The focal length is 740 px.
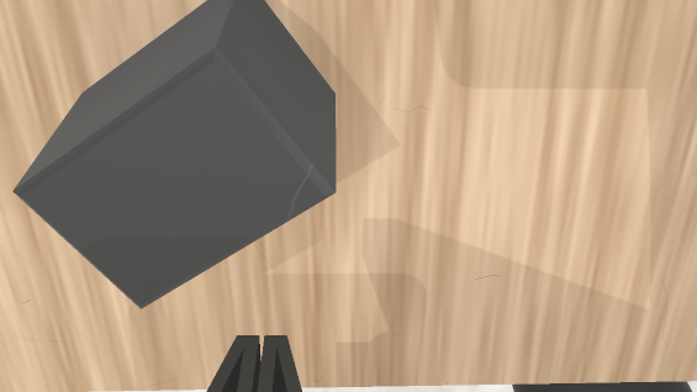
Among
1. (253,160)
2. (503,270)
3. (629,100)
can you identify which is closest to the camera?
(253,160)

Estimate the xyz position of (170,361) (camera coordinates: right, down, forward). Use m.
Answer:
(-0.048, 0.045, 0.199)

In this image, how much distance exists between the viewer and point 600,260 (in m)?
0.184

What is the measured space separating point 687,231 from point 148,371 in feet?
0.468

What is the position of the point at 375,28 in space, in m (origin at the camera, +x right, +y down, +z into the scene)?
(0.006, -0.034, 0.152)

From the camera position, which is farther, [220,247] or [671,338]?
[671,338]

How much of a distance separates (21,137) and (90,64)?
25 millimetres

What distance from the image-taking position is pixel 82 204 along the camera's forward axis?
12.2cm

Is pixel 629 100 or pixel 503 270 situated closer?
pixel 629 100

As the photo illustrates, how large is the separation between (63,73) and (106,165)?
0.048 metres

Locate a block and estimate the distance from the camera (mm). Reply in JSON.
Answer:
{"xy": [189, 148], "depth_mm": 117}

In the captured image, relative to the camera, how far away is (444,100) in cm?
16.1

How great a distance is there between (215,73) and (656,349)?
0.148 meters

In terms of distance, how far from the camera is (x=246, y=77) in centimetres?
11.4

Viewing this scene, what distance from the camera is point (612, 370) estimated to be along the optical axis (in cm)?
20.4

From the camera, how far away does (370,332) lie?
195mm

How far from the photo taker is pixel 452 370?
0.203 m

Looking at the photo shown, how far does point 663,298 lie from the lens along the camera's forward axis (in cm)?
19.1
